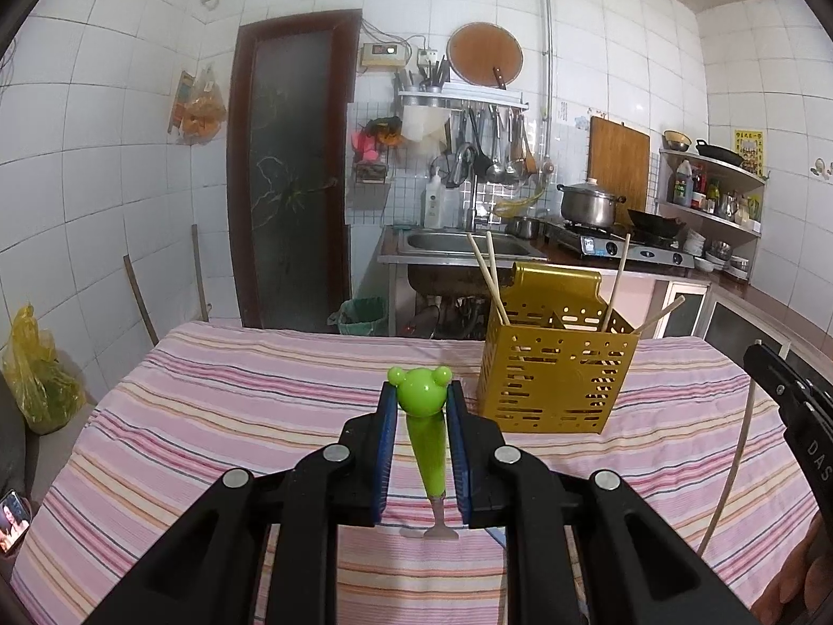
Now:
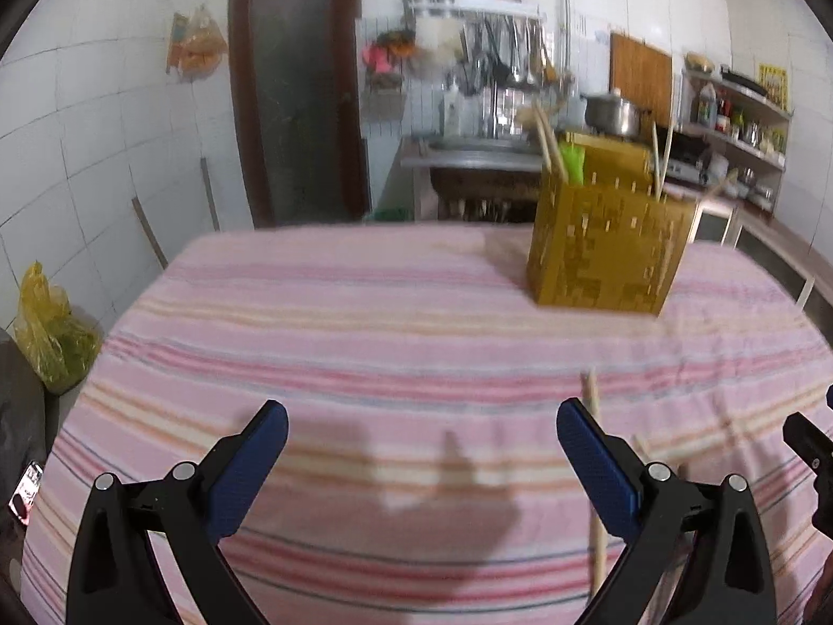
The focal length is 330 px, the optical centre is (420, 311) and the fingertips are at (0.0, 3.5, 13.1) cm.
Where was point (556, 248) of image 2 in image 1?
[496, 382]
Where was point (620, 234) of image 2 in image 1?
[560, 367]
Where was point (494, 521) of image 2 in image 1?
[412, 619]
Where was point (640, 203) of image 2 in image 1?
[579, 340]
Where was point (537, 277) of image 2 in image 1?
[482, 403]
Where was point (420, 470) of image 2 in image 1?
[356, 573]
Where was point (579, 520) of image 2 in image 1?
[488, 622]
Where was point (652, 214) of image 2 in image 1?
[593, 348]
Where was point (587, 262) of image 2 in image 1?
[526, 395]
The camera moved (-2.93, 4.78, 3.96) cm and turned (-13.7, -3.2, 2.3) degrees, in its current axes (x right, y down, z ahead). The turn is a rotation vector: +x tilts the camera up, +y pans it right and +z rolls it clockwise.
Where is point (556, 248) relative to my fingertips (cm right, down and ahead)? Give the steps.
Same point in image 1: (496, 382)
Lens distortion: too large to triangulate
Depth ≈ 27.6 cm
Right of the camera ≈ 12.3 cm
Down from the camera ≈ -5.7 cm
Offset = (right, down, depth) - fingertips = (12.3, -5.7, 27.6) - (0.0, 3.5, 13.1) = (12.3, -9.2, 14.5) cm
Between the fingers? no
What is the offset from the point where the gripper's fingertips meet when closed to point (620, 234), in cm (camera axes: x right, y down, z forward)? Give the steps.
Same point in image 1: (560, 367)
Lens distortion: too large to triangulate
Depth ≈ 25.5 cm
Right of the camera ≈ 18.3 cm
Down from the camera ≈ -7.0 cm
Offset = (right, down, depth) - fingertips = (18.3, -7.0, 25.5) - (0.0, 3.5, 13.1) = (18.3, -10.5, 12.4) cm
Between the fingers? no
